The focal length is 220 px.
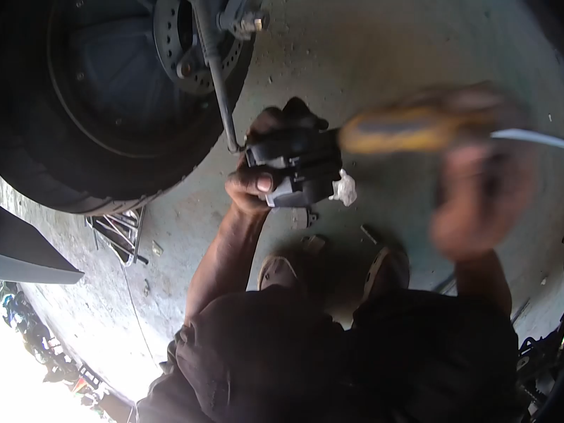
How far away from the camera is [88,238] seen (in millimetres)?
580

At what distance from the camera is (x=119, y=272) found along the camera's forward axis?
596 mm

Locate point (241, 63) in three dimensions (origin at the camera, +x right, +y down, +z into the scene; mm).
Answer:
(-66, -259, 312)

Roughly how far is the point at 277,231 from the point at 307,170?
30.8cm

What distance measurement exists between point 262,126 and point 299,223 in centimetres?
28.8

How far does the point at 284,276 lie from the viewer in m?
0.455

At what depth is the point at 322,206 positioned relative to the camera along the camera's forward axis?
0.445 meters

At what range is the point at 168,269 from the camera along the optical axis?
55.4cm

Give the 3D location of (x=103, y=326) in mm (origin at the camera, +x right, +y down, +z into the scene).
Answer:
(-954, 618, 749)

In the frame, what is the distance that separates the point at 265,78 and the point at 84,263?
3.249 ft

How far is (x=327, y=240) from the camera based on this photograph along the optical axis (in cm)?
46.0

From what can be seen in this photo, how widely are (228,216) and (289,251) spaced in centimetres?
23.1

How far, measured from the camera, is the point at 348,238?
45.1 centimetres

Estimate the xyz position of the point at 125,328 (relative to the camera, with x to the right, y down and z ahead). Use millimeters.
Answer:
(-700, 527, 689)

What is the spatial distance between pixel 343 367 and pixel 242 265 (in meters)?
0.391

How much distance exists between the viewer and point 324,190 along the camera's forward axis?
196 millimetres

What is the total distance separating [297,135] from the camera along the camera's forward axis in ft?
0.573
